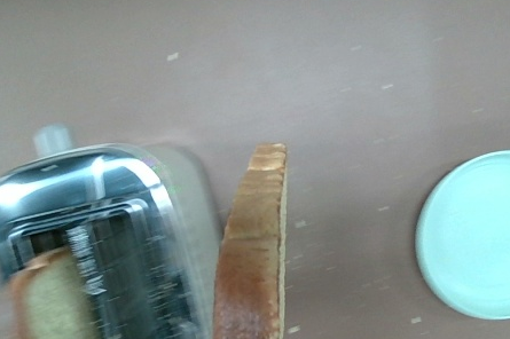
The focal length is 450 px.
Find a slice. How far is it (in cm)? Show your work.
Position in the image: (59, 334)
Opposite edges: (15, 334), (92, 311)
Apparent span = sqrt((92 - 15)^2 + (334 - 311)^2) = 80 px
Real span: about 6.3 cm
Distance = focal length * real span / apparent span = 450 * 6.3 / 80 = 35.4 cm
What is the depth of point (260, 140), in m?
0.520
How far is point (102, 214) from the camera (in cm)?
34.8
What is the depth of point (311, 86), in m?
0.513
